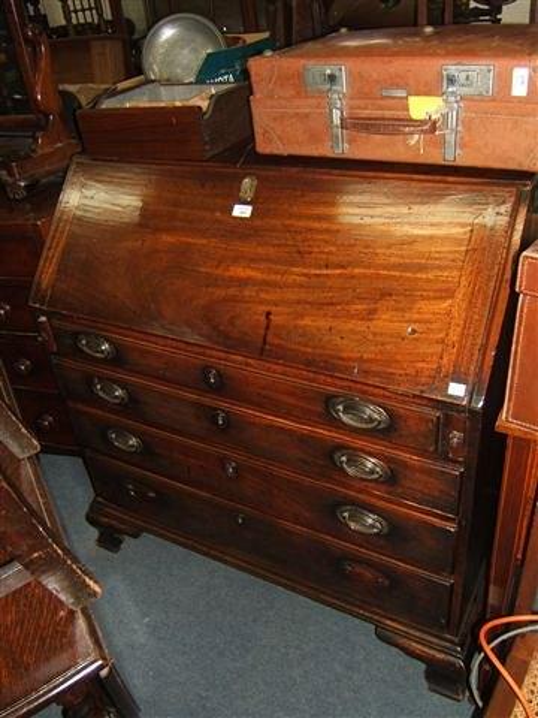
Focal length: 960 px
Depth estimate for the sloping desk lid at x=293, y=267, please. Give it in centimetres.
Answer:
188 cm
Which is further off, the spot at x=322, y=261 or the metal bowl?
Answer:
the metal bowl
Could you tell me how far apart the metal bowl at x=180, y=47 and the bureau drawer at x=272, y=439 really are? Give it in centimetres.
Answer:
100 cm
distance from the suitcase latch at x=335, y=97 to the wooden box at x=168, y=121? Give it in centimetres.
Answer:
39 cm
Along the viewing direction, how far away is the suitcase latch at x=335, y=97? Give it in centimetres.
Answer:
181 cm
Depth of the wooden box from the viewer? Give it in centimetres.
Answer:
201 cm
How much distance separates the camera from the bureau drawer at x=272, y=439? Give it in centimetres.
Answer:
200 cm
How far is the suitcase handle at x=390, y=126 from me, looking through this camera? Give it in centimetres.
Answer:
177 cm
